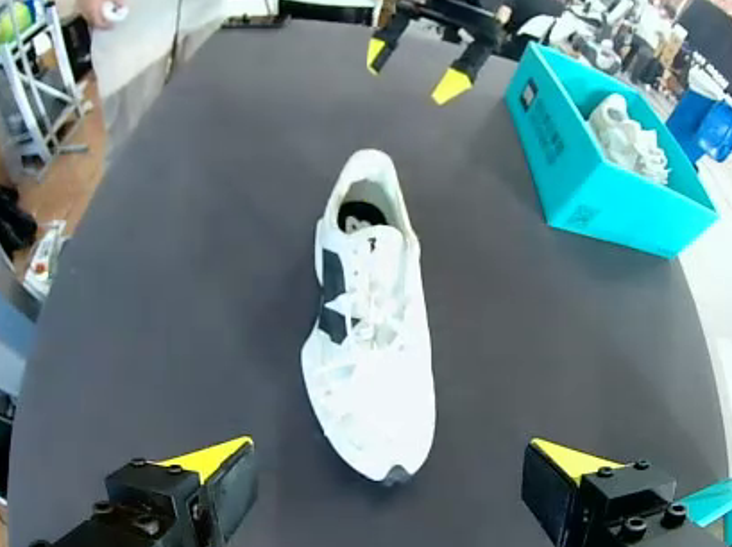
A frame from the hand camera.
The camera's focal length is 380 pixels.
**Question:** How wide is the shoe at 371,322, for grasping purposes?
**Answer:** Approx. 9.2 centimeters

